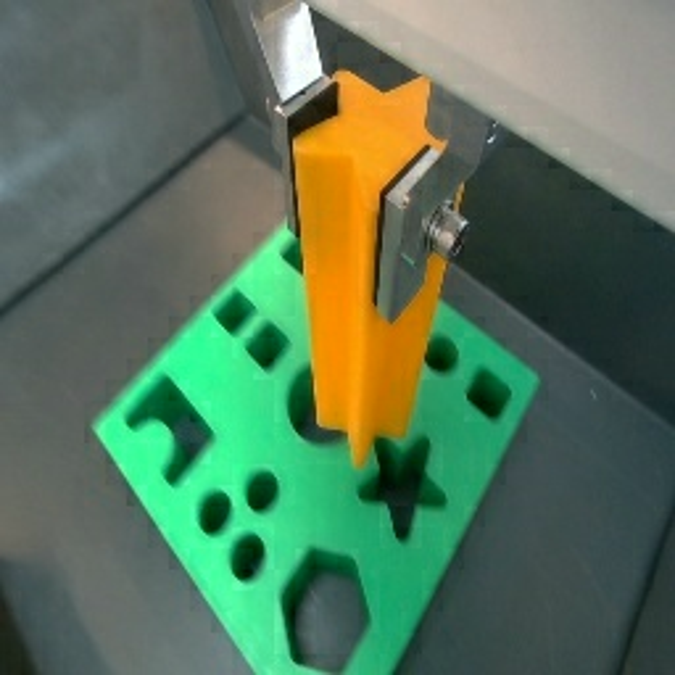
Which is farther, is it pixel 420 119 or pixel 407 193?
pixel 420 119

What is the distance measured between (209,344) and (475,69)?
0.277 meters

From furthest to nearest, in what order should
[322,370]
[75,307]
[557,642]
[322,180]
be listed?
[75,307], [557,642], [322,370], [322,180]

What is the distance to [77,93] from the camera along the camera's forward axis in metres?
0.438

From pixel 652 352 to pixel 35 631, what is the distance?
471mm

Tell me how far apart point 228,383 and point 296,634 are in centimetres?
13.8

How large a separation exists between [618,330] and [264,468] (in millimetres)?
281

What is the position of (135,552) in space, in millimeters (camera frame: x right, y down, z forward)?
(-144, 120, 303)

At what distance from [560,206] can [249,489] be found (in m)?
0.273

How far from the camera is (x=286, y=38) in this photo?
0.116 metres

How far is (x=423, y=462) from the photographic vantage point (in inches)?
11.54

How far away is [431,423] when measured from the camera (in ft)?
0.927

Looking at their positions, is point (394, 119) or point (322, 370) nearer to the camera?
point (394, 119)

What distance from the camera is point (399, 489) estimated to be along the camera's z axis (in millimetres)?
308

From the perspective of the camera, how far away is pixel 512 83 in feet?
0.229

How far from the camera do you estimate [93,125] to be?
0.447 metres

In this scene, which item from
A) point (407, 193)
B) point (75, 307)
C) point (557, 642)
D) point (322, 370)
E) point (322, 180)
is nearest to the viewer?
point (407, 193)

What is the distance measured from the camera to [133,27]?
46.2 centimetres

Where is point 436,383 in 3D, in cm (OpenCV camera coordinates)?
(7.6, 2.5, 29.5)

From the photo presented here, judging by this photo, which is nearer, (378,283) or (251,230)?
(378,283)

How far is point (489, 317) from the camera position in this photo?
0.377 m

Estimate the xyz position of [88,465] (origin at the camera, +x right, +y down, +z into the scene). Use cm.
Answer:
(-19.8, 7.9, 33.4)

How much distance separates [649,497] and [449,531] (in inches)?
6.79
